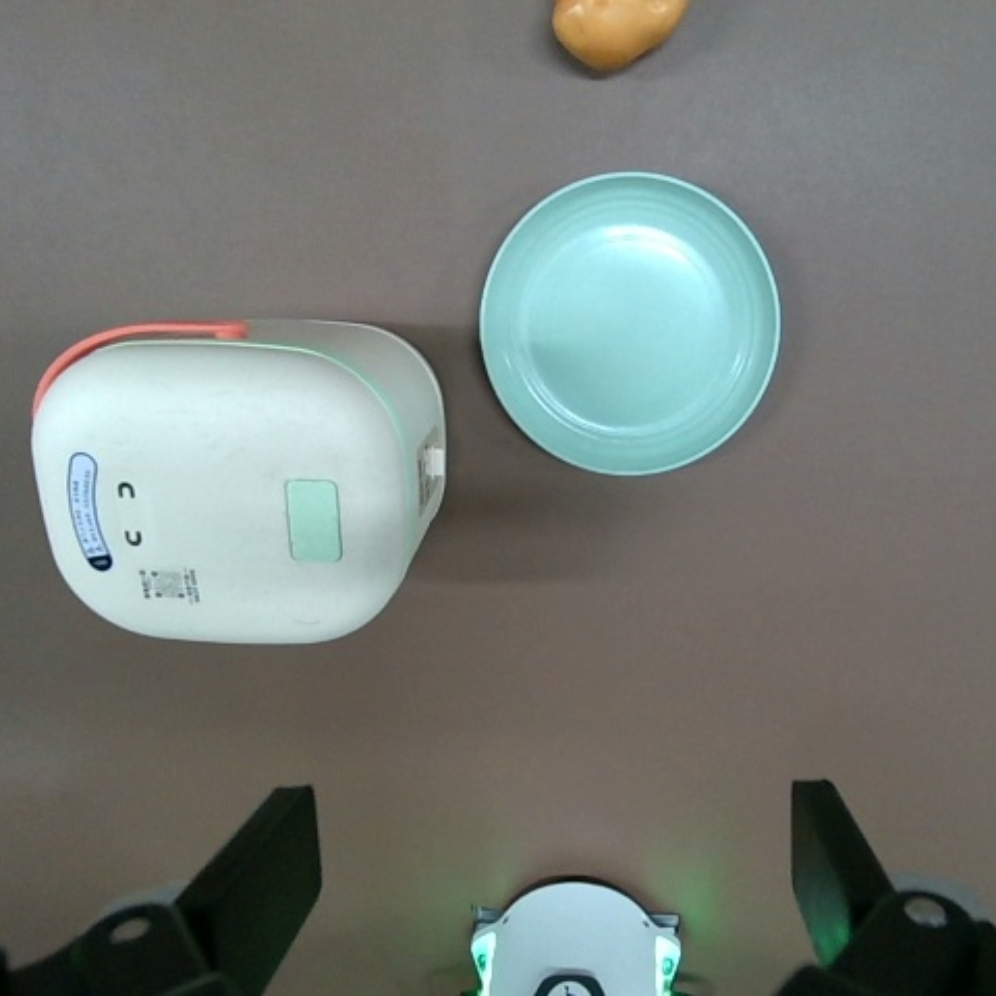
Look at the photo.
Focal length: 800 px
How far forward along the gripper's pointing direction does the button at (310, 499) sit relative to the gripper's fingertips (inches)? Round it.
10in
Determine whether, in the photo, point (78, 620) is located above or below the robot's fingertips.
Above
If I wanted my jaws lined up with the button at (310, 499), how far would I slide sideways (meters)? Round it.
Left by 0.14m
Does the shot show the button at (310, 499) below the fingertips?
No
